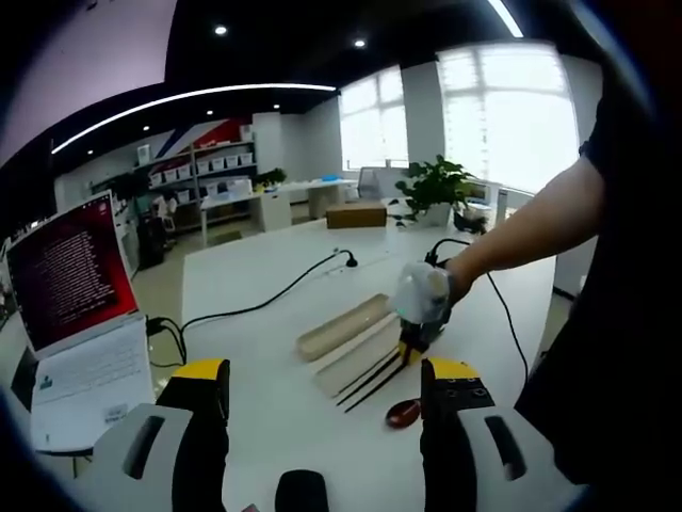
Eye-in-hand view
Where along the depth axis is the white table at pixel (266, 352), counting from the camera? Answer: 0.40 meters
Tell me which of point (166, 157) and point (359, 396) is more distant from the lens. Answer: point (166, 157)
Point (324, 449) or point (278, 193): which one is nearer the camera? Answer: point (324, 449)
How far does point (278, 193) sit from the white table at pixel (266, 352)? Answer: 2.79 meters
Is point (386, 74) further back in the scene than point (175, 218)? (Y/N) Answer: N
Not the pixel distance, the real one: how far is point (359, 396) from point (386, 74)? Answer: 4.00 meters
Estimate depth: point (335, 226). Answer: 1.10 meters
